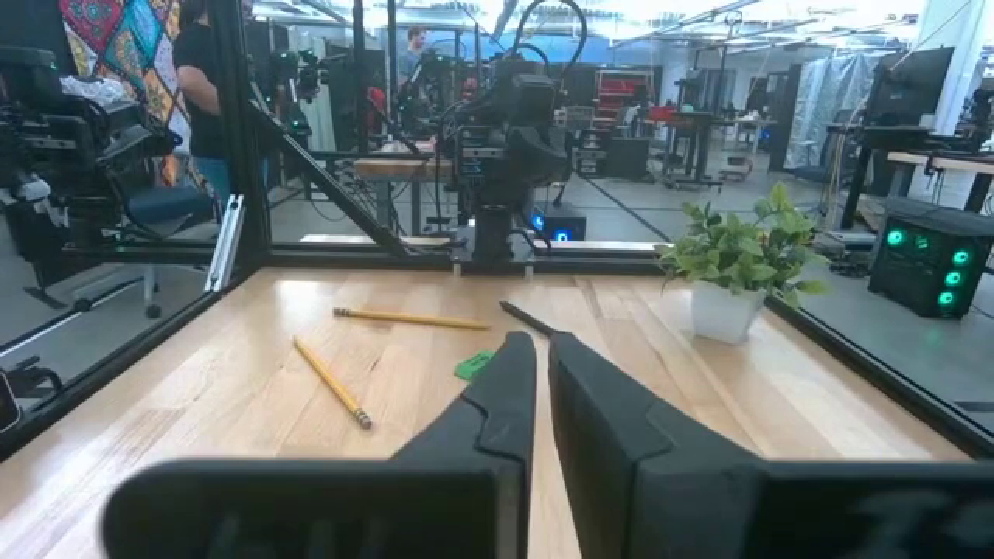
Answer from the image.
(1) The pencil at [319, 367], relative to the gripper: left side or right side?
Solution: left
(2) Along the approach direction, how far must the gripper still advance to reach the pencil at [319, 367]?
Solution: around 31.8 cm
